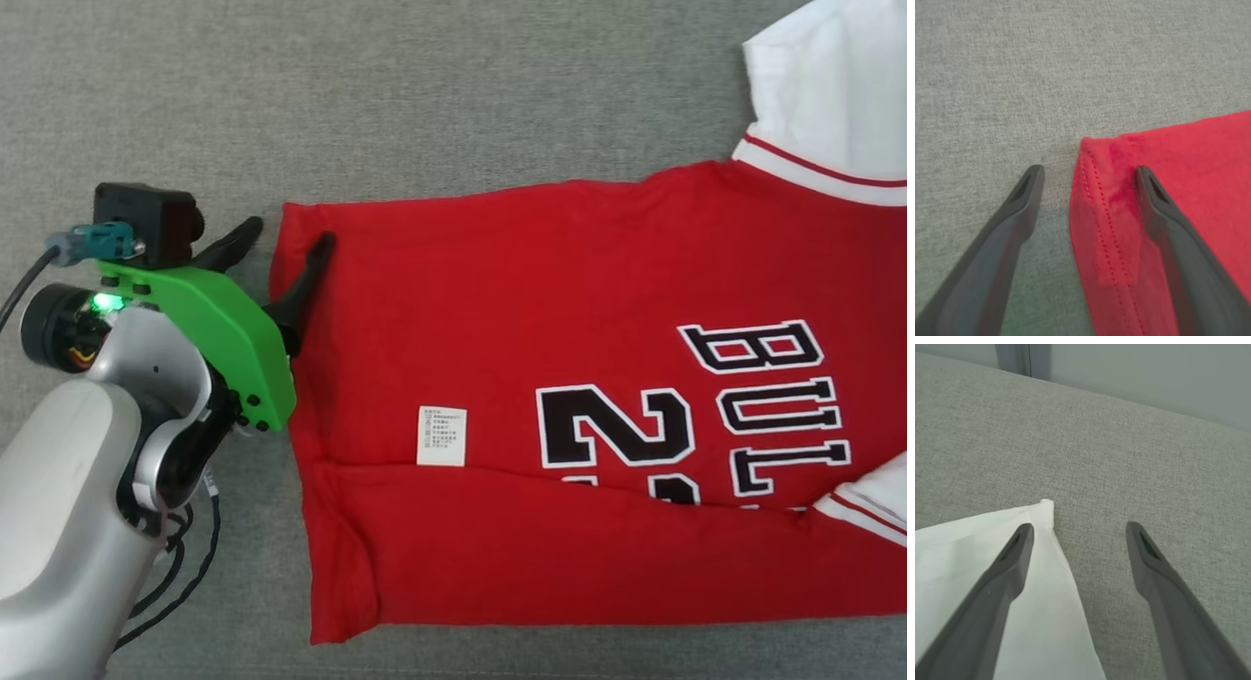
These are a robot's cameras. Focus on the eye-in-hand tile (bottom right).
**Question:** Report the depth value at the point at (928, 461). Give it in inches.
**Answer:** 5.6 in

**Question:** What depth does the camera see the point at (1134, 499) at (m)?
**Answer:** 0.165 m

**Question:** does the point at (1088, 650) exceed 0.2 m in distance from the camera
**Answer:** no

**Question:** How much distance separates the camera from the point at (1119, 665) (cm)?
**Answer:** 12.7 cm

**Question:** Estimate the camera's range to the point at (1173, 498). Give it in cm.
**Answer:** 17.1 cm

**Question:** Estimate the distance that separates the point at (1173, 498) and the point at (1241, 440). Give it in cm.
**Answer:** 11.0 cm

